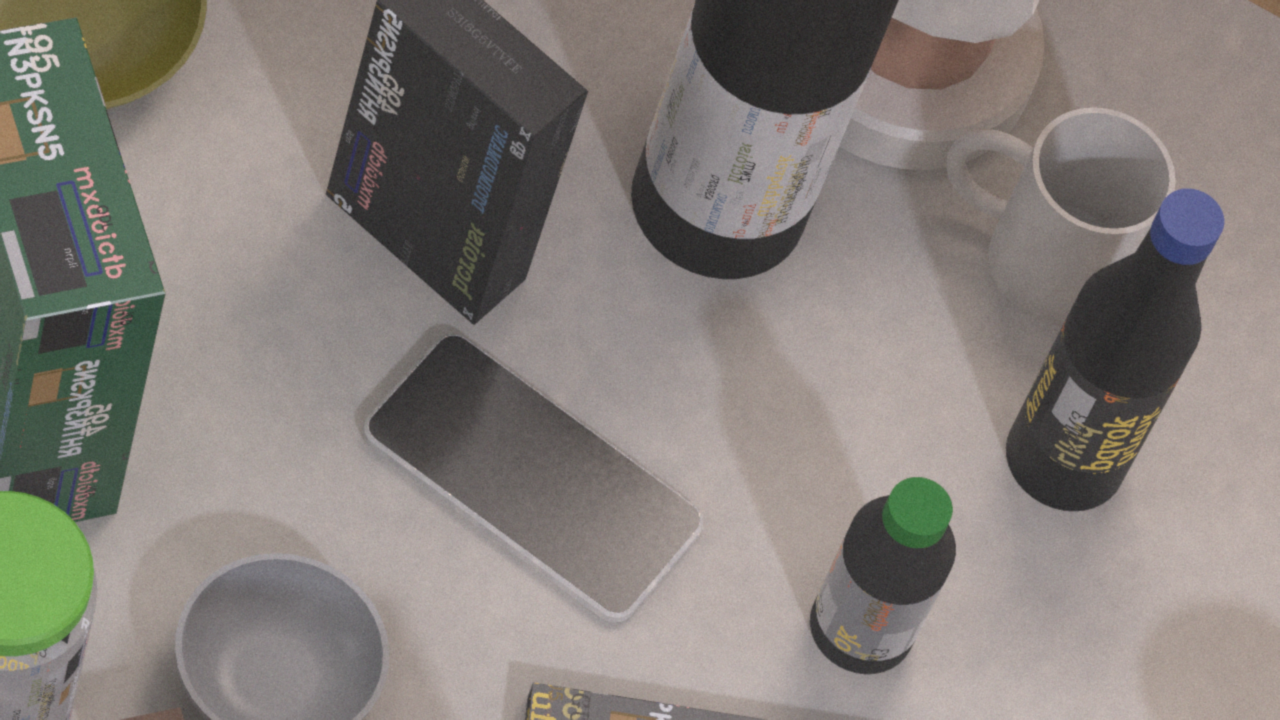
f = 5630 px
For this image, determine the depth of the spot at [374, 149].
About 267 centimeters.

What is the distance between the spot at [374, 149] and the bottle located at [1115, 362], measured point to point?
About 37 centimeters.

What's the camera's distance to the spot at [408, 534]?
About 265 centimeters.

